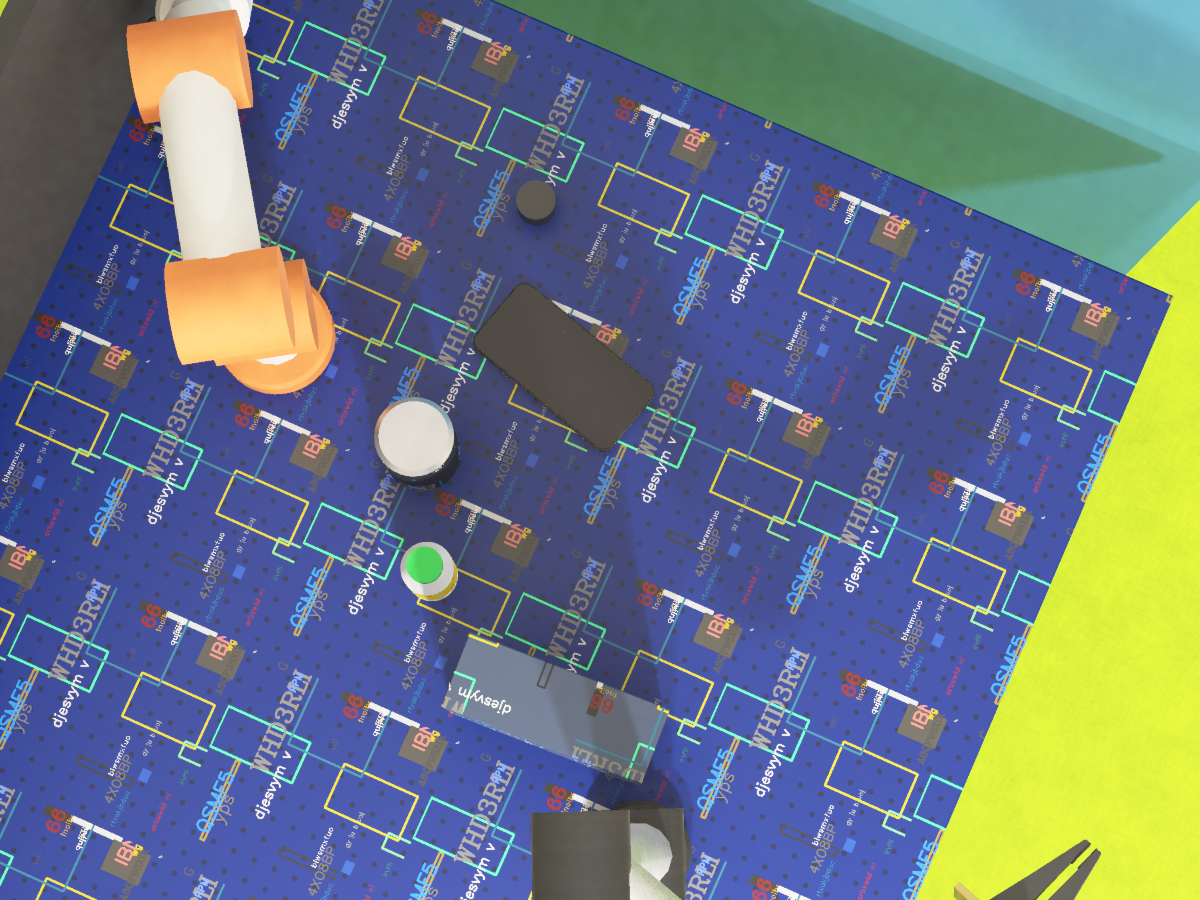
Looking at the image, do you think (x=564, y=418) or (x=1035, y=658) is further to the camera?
(x=1035, y=658)

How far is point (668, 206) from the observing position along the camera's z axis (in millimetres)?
2535

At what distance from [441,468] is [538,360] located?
16.1cm

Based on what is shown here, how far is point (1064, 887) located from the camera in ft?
6.882

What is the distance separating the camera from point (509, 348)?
2511mm

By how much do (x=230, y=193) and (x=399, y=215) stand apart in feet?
1.233

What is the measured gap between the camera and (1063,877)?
132.27 inches

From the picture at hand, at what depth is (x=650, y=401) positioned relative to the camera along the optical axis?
2.507 metres

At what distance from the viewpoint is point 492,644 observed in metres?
2.279

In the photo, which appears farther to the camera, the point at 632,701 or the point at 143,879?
the point at 143,879

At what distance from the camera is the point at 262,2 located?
255.7cm

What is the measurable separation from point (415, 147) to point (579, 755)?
59.2cm

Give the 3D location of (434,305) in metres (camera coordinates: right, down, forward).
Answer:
(-0.144, -0.126, 2.524)

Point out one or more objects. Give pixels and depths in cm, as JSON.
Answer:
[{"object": "cylinder", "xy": [536, 203], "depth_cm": 250.7}, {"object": "can", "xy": [417, 444], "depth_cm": 238.6}]

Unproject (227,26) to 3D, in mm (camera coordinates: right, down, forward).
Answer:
(-286, -325, 2223)

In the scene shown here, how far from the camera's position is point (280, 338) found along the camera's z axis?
7.015 ft

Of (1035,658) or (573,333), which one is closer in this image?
(573,333)

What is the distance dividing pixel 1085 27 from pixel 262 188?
0.722 meters
